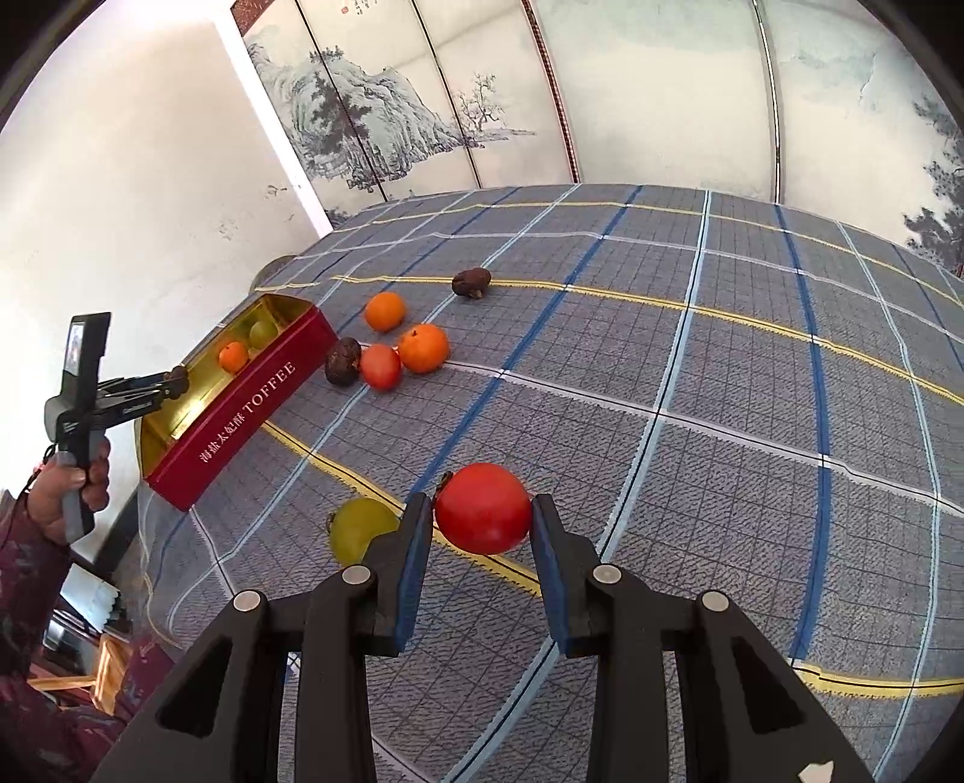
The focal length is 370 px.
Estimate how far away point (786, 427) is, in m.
0.15
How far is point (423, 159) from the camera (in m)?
1.15
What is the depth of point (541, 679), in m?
0.12
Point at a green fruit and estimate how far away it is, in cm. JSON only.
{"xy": [362, 527], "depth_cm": 16.0}
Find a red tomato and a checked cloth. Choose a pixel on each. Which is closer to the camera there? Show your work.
Red tomato: pixel (484, 506), depth ≈ 11.1 cm
Checked cloth: pixel (723, 391), depth ≈ 18.4 cm
Comparison: 11.1 < 18.4
Closer: red tomato
